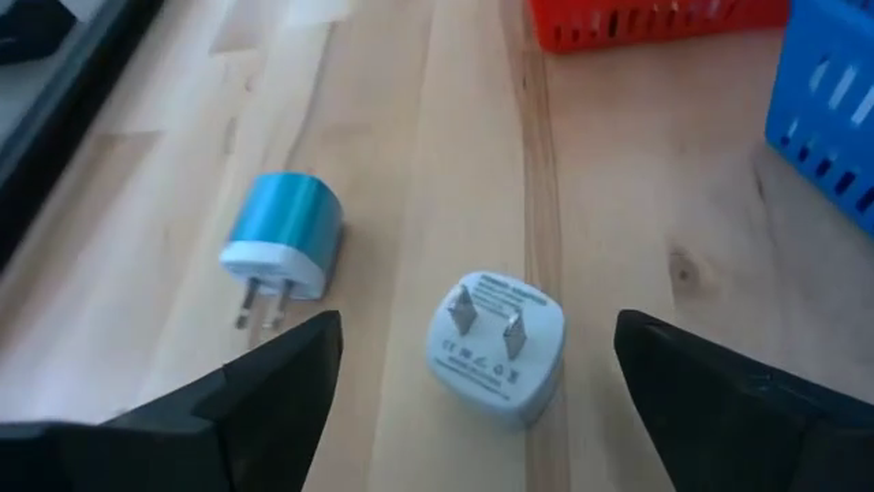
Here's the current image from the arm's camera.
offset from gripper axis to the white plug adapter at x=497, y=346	0.3 cm right, then 0.0 cm down
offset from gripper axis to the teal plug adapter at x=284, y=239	5.9 cm left, then 1.2 cm up
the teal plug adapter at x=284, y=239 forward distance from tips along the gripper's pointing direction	3.3 cm
